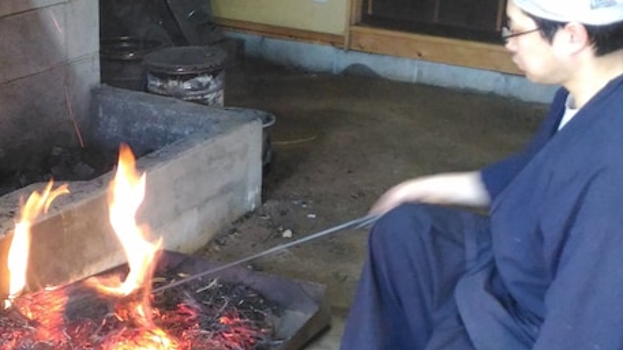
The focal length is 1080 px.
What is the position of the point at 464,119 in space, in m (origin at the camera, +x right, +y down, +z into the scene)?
(0.75, -0.28, 5.47)

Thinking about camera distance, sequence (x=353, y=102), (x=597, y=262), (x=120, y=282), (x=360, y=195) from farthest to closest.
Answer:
(x=353, y=102), (x=360, y=195), (x=120, y=282), (x=597, y=262)

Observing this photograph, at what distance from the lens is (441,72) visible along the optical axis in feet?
19.6

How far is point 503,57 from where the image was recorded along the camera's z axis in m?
5.73

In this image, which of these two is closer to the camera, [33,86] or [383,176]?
[33,86]

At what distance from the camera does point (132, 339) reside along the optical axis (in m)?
2.81

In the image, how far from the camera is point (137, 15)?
18.8ft

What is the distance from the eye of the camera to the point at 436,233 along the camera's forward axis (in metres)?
2.68

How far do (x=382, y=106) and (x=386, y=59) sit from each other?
56 cm

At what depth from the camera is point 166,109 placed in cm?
394

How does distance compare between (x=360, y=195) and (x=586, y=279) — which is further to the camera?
(x=360, y=195)

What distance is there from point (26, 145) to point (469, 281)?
2.02 meters

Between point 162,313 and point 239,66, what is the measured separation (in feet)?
11.5

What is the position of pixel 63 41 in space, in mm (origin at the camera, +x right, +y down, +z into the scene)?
(-927, -502, 3953)

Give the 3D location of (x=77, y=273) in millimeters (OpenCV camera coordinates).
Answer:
(-693, 292, 3130)

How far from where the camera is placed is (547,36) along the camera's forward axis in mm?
2240

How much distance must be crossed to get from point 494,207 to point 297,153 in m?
2.50

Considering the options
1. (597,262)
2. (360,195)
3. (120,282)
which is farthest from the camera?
(360,195)

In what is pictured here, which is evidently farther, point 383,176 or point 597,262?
point 383,176

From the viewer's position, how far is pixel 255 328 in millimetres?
3026

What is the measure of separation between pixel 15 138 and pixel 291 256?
3.58 feet

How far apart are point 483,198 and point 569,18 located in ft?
2.12

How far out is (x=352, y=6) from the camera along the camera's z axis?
6081mm
